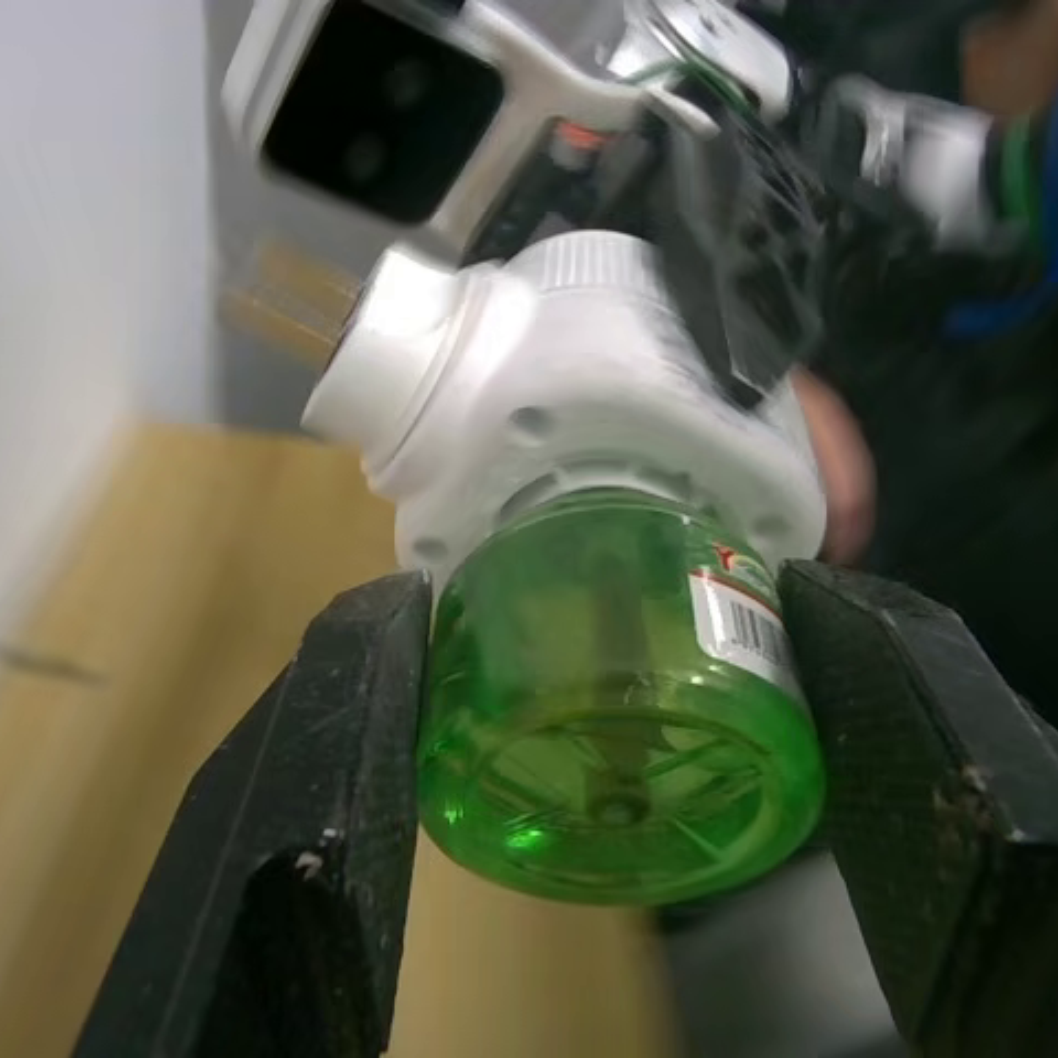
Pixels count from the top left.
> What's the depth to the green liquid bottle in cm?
7.7 cm
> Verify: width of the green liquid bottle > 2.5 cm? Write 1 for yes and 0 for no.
1
